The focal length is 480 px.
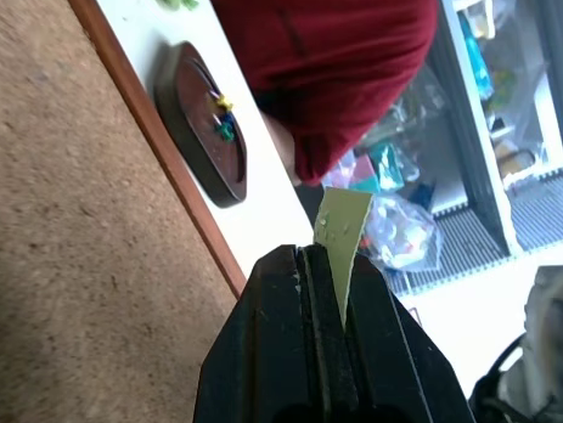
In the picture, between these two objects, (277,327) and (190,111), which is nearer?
(277,327)

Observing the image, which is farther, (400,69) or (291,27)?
(400,69)

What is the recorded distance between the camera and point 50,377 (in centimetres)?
10.9

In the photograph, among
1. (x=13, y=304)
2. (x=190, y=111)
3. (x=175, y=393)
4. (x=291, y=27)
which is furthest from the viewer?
(x=291, y=27)

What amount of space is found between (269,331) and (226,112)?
0.292 metres

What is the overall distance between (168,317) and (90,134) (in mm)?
69

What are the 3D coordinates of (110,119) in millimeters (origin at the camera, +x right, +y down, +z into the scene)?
(-65, -35, 178)

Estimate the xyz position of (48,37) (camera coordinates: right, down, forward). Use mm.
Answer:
(-78, -58, 157)

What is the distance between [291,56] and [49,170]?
25.55 inches

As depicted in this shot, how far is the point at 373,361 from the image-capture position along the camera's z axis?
6.1 centimetres

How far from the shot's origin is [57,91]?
0.150m

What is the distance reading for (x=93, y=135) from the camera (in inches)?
6.39

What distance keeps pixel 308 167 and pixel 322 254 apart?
0.746m

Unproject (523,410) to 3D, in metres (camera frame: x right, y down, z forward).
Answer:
(0.128, 0.105, 0.253)

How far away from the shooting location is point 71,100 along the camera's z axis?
0.157 meters

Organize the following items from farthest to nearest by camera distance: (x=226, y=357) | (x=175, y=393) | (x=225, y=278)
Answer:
(x=225, y=278), (x=175, y=393), (x=226, y=357)

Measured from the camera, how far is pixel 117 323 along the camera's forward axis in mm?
138

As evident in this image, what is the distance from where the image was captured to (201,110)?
0.284 meters

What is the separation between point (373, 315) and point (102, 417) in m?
0.088

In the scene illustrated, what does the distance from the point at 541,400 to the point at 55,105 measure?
24.9 cm

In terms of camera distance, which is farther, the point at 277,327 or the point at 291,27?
the point at 291,27

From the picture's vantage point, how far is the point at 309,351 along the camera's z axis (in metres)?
0.064

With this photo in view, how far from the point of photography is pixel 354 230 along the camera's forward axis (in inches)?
3.10
